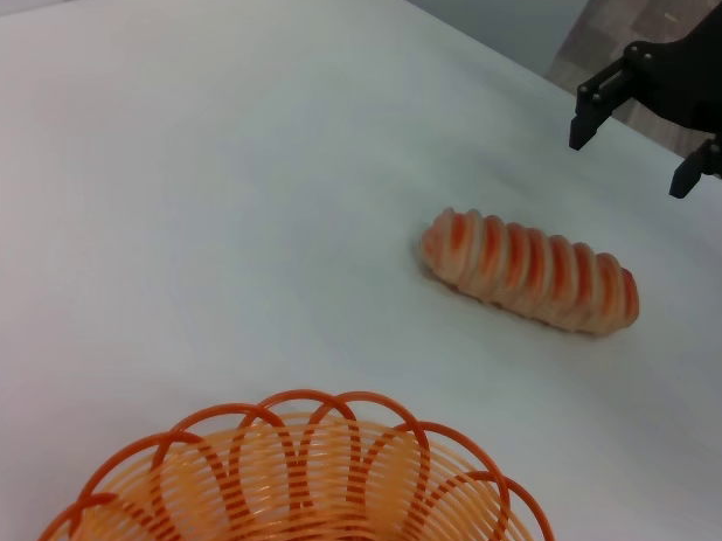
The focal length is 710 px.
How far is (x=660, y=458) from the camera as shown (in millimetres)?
386

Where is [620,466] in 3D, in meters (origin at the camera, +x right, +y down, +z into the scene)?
(0.133, 0.101, 0.370)

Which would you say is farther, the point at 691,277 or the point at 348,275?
the point at 691,277

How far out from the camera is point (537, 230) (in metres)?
0.446

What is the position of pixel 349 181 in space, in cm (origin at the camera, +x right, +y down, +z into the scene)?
(-0.7, -6.0, 47.8)

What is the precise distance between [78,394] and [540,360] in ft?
0.819

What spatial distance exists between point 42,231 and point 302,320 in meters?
0.130

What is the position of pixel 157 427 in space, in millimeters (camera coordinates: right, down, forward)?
(-81, 62, 285)

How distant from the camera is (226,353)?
32.5 centimetres

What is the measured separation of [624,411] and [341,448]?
20.8cm

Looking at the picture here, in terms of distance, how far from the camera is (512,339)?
0.416 metres

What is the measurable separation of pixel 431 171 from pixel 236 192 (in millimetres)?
172

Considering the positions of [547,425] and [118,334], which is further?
[547,425]

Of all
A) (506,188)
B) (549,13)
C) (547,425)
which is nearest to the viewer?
(547,425)

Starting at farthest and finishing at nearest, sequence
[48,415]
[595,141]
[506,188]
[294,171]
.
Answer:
[595,141] > [506,188] > [294,171] > [48,415]

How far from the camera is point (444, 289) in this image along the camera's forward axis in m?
0.427

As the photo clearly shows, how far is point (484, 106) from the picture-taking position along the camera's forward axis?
665mm

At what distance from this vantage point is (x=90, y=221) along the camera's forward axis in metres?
0.356

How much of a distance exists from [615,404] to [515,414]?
0.244ft

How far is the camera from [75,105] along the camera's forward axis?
1.387 feet

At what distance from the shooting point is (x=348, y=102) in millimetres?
566

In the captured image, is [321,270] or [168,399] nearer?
[168,399]

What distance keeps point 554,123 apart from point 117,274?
0.499 m
